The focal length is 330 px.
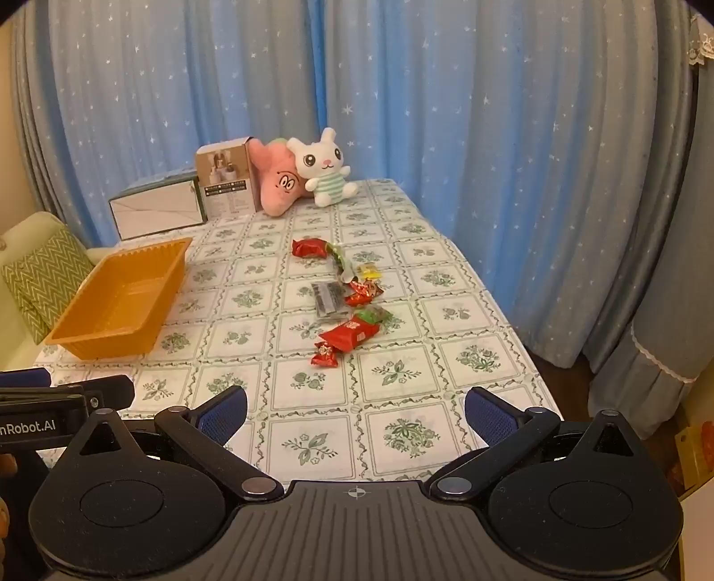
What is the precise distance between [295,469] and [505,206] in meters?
0.983

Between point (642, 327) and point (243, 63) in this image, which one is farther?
point (642, 327)

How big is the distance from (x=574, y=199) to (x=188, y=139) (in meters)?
1.347

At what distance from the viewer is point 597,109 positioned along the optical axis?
693 millimetres

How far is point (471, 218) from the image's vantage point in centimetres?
101.7

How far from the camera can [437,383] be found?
359 mm

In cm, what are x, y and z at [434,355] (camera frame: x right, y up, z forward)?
(9.5, -5.5, 39.3)

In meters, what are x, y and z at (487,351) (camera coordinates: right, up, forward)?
(0.162, -0.051, 0.390)

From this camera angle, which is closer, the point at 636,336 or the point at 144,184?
the point at 144,184

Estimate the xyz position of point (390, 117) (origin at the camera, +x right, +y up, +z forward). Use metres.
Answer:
(0.101, 0.558, 0.853)

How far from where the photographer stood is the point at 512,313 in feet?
4.240

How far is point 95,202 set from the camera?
112.8 centimetres

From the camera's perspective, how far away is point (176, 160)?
3.222ft

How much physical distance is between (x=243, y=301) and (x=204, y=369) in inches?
5.51

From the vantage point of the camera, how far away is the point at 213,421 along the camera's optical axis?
0.094 meters

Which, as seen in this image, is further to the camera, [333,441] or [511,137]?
[511,137]

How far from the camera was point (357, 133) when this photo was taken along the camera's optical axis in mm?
860

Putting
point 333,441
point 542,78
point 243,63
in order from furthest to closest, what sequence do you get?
point 243,63 → point 542,78 → point 333,441

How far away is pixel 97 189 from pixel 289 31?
1.095 metres

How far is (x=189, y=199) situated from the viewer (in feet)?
2.364

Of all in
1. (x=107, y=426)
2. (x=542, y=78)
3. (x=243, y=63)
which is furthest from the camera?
(x=243, y=63)

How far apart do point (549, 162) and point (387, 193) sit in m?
0.565

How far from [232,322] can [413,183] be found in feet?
2.508
